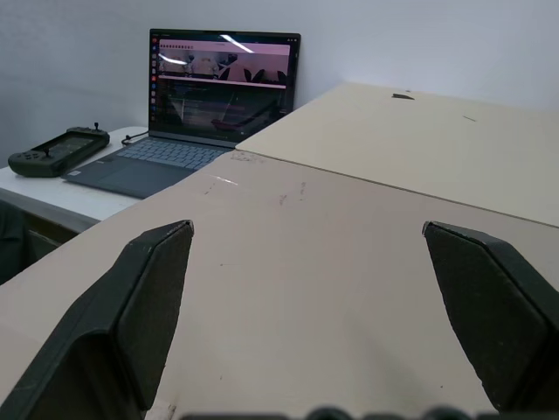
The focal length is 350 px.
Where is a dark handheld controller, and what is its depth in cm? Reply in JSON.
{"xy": [57, 149], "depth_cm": 65.4}
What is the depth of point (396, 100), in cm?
59.4
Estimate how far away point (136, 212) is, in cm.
25.5
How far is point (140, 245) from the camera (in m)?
0.078
